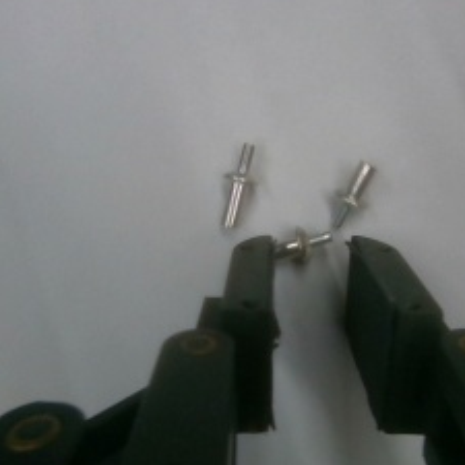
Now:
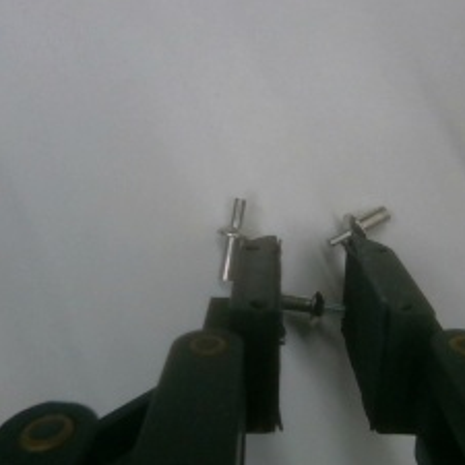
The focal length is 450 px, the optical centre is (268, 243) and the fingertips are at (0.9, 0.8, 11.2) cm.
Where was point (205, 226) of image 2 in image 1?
[210, 173]
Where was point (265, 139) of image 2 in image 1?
[277, 90]
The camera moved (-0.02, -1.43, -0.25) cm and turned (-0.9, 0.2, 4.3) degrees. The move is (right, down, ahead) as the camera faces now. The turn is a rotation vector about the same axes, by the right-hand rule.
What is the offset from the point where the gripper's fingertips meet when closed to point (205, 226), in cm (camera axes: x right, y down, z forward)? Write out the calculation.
Match in image 1: (210, 173)
Lens distortion: small
Corrected for the turn = (210, 173) rotated by (0.9, -0.2, -4.3) degrees = (203, 170)
Disparity in y = 170 - 226 = -56 px
Pixels from centre = 170 - 243 = -73 px
Depth = (focal length * move down - pixels from centre * move ahead) / disparity = (450 * (-1.43) - (-73) * (-0.25)) / (-56) = (-643.5 - 18.25) / (-56) = -661.75 / (-56) = 11.8 cm
Right of the camera = (x - centre x) * depth / focal length = (205 - 268) * 11.8 / 450 = -1.7 cm
Down from the camera = (y - centre y) * depth / focal length = (226 - 243) * 11.8 / 450 = -0.4 cm
Offset = (right, down, depth) - fingertips = (-1.7, -0.4, 11.8) - (0.9, 0.8, 11.2) = (-2.6, -1.2, 0.6) cm
Would closing now pinch that exact spot? maybe
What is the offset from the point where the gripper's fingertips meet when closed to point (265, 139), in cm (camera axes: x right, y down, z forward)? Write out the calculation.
Match in image 1: (277, 90)
Lens distortion: small
Corrected for the turn = (277, 90) rotated by (0.9, -0.2, -4.3) degrees = (264, 82)
Disparity in y = 82 - 139 = -57 px
Pixels from centre = 82 - 243 = -161 px
Depth = (focal length * move down - pixels from centre * move ahead) / disparity = (450 * (-1.43) - (-161) * (-0.25)) / (-57) = (-643.5 - 40.25) / (-57) = -683.75 / (-57) = 12.0 cm
Right of the camera = (x - centre x) * depth / focal length = (265 - 268) * 12.0 / 450 = -0.1 cm
Down from the camera = (y - centre y) * depth / focal length = (139 - 243) * 12.0 / 450 = -2.8 cm
Offset = (right, down, depth) - fingertips = (-0.1, -2.8, 12.0) - (0.9, 0.8, 11.2) = (-1.0, -3.6, 0.8) cm
Would closing now pinch that exact spot? no
